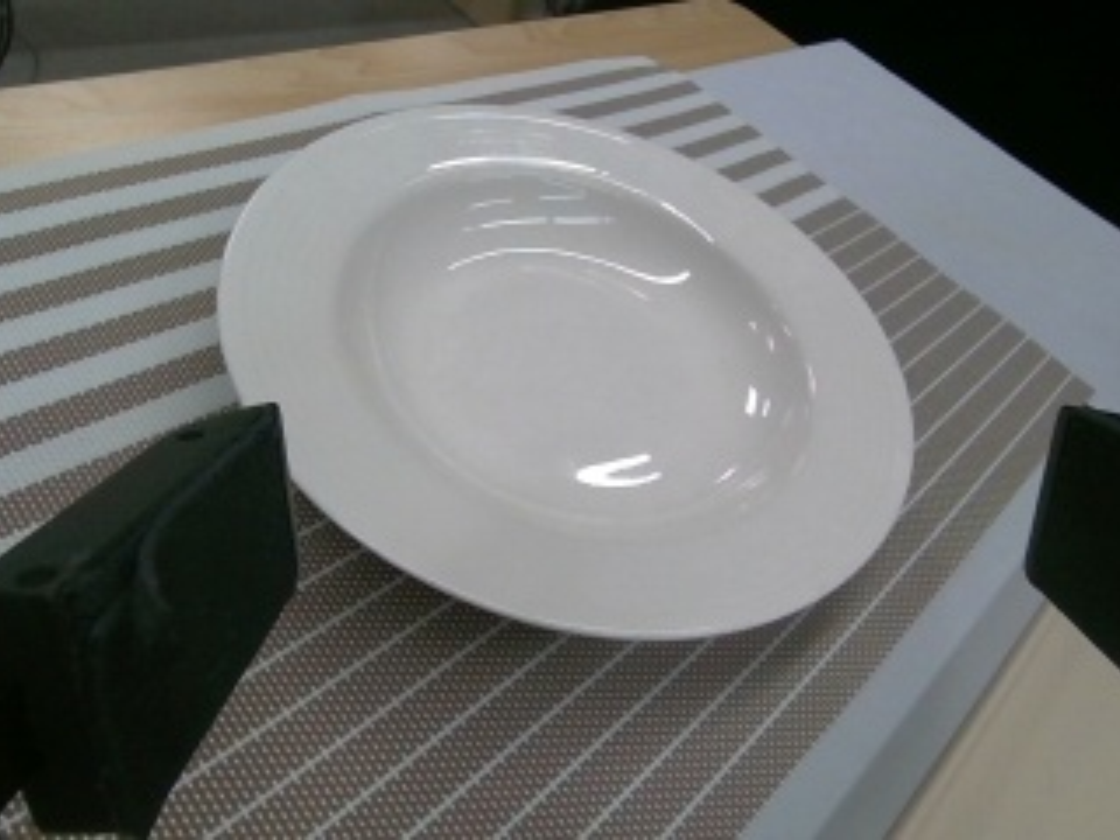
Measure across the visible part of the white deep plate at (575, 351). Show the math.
True size ≈ 20.1 cm
Edges: (233, 238), (896, 511)
Apparent size = √((896 − 233)² + (511 − 238)²) = 717 px
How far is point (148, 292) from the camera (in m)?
0.235
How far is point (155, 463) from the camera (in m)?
0.072
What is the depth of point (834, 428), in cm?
23.9
